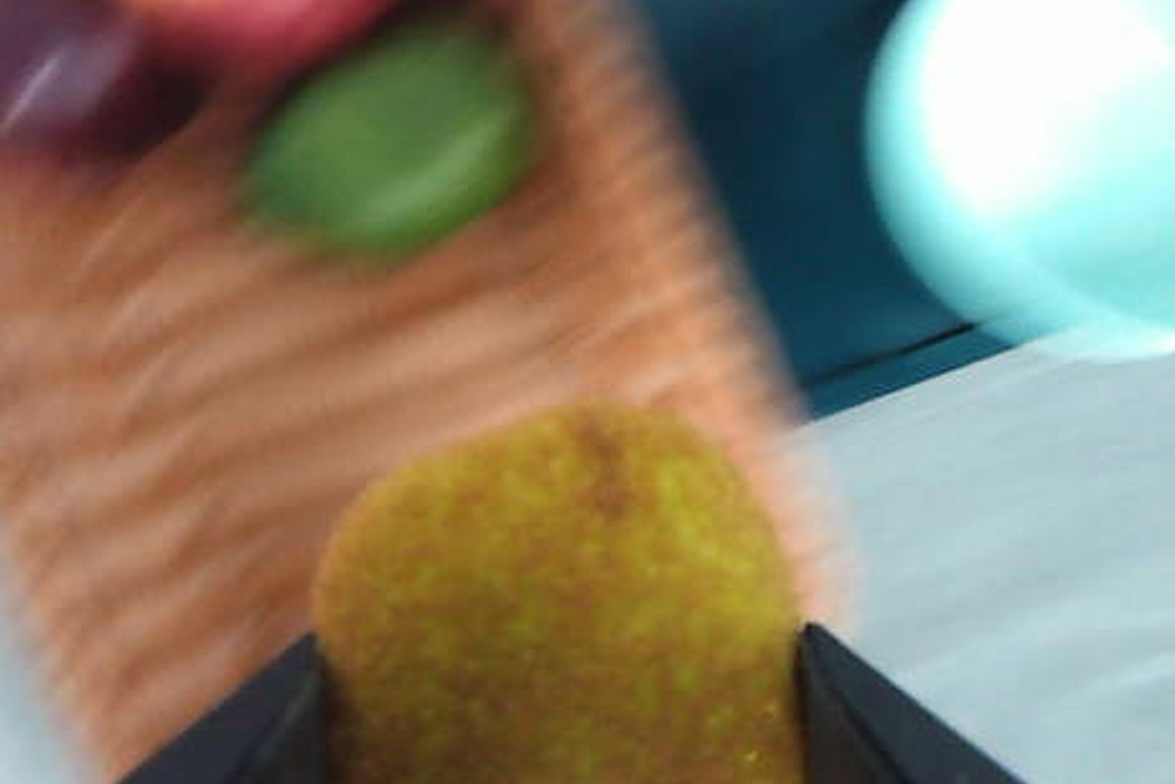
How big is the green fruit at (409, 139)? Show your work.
Real span ~ 8.1 cm
Opposite edges: (257, 223), (520, 79)
Span in the image = sqrt((520 - 257)**2 + (223 - 79)**2) = 300 px
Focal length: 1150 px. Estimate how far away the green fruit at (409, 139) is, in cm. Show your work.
Distance from the camera = focal length * real span / span in the image = 1150 * 8.1 / 300 = 31.1 cm
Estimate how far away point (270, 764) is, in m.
0.098
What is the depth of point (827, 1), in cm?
36.1
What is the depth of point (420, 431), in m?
0.349
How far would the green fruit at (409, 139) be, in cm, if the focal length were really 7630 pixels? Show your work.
Distance from the camera = focal length * real span / span in the image = 7630 * 8.1 / 300 = 206.0 cm
